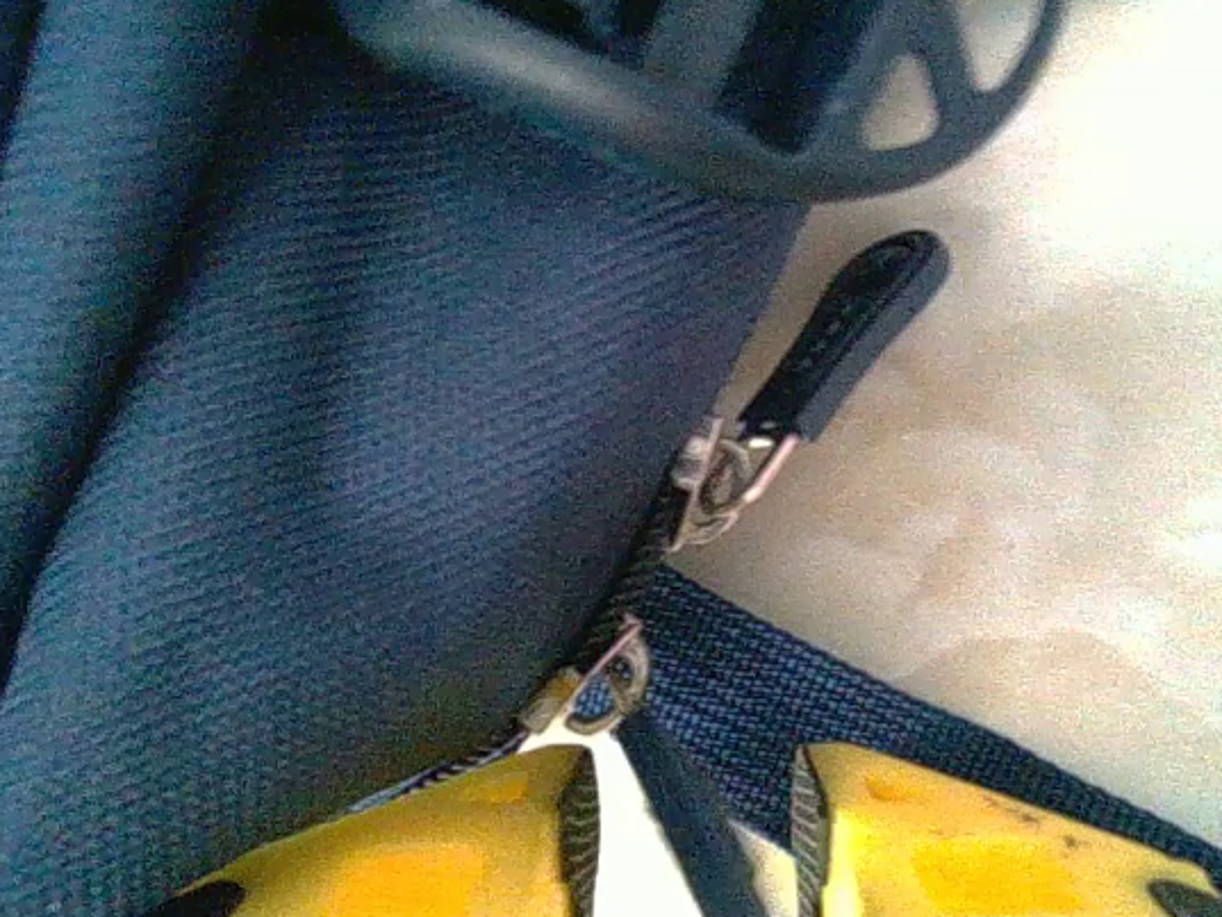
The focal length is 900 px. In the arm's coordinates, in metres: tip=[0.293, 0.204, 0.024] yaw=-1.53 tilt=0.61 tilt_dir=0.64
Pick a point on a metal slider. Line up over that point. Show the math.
Metal slider: at (611, 681)
Going straight down, the gripper lands at: (720, 769)
Gap right in the image ≈ -0.009 m
Gap up in the image ≈ 0.011 m
Image right, in the arm's axes = (cos(yaw), sin(yaw)) = (cos(-1.53), sin(-1.53)) = (0.041, -0.999)
Image up, in the arm's axes = (-sin(yaw), cos(yaw)) = (0.999, 0.041)
Move = gap right · image right + gap up · image up = -0.009 · (0.041, -0.999) + 0.011 · (0.999, 0.041) = (0.011, 0.009) m
Target = tip + move = (0.293, 0.204) + (0.011, 0.009) = (0.304, 0.213) m
Length of the move = √(0.011² + 0.009²) = 0.014 m
Lined up already (within 0.02 m)? 0.014 < 0.02, so yes
